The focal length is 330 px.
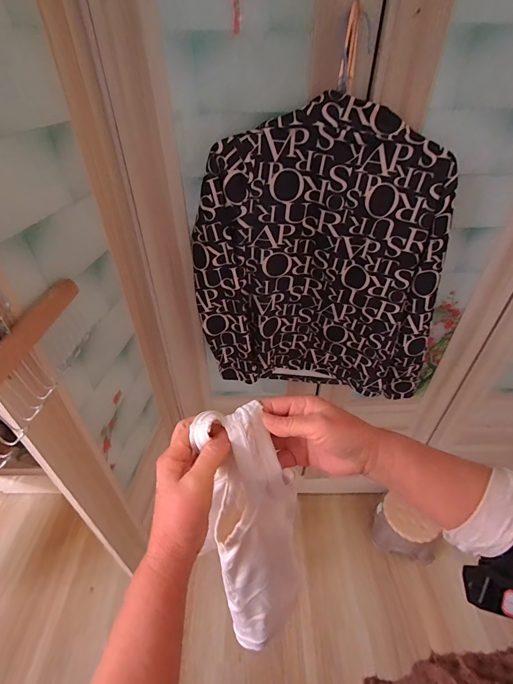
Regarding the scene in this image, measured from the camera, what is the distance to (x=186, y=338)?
81.9cm

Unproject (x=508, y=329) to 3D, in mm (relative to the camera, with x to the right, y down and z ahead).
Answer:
(624, -32, 823)

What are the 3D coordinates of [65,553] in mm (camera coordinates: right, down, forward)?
(-636, 702, 1107)

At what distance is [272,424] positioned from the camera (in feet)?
1.00

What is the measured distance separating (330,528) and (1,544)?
3.802ft

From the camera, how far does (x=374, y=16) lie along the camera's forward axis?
17.24 inches

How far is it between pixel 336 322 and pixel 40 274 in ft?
1.78

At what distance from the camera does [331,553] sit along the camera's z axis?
1158 millimetres

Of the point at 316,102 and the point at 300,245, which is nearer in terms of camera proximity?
the point at 316,102

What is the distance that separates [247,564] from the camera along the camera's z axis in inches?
14.96

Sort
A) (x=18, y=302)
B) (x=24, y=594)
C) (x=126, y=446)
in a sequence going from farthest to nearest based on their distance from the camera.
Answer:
(x=24, y=594)
(x=126, y=446)
(x=18, y=302)

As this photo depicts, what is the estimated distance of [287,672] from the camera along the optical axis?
0.93 meters

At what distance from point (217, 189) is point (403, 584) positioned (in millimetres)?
1298

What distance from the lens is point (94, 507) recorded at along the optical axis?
2.003 feet

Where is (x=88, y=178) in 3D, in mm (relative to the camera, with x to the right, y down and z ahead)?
(-256, -249, 505)

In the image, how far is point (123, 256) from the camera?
61.9 centimetres

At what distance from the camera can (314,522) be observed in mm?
1223

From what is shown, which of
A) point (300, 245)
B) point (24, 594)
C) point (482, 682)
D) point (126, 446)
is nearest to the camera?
point (482, 682)

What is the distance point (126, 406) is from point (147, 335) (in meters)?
0.16

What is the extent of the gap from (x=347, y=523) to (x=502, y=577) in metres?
1.06

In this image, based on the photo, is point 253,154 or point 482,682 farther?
point 253,154

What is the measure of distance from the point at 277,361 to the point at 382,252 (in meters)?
0.35

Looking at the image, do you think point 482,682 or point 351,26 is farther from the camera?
point 351,26
